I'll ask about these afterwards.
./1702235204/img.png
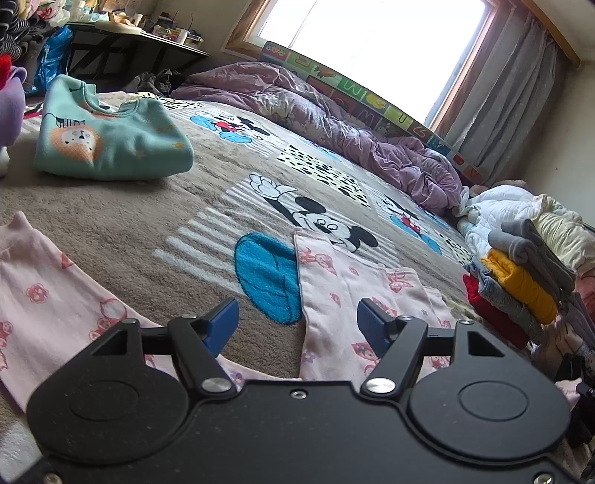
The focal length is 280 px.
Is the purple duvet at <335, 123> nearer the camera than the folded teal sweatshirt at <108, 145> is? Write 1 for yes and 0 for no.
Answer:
0
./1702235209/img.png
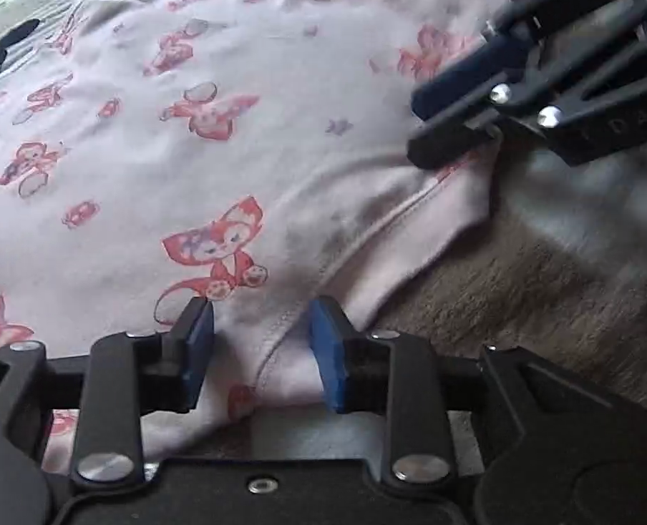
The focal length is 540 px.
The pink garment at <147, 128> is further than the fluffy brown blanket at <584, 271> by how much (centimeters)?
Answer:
8.4
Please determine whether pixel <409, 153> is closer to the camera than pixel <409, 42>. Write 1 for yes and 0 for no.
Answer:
1
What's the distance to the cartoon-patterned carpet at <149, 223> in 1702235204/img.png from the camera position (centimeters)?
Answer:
23.1
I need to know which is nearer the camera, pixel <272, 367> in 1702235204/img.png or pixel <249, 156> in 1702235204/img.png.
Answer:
pixel <272, 367> in 1702235204/img.png
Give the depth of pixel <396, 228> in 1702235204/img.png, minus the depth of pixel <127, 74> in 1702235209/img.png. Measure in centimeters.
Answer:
37.4
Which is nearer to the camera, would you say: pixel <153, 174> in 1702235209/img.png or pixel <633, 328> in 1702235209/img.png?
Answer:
pixel <633, 328> in 1702235209/img.png
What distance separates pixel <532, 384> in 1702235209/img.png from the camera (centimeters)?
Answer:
8.9
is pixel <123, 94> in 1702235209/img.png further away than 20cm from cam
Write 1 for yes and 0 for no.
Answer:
1
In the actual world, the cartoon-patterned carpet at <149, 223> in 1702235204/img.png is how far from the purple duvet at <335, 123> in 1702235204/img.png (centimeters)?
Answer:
130.1
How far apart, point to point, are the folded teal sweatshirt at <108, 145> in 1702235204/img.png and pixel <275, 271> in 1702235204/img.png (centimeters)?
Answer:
22.8
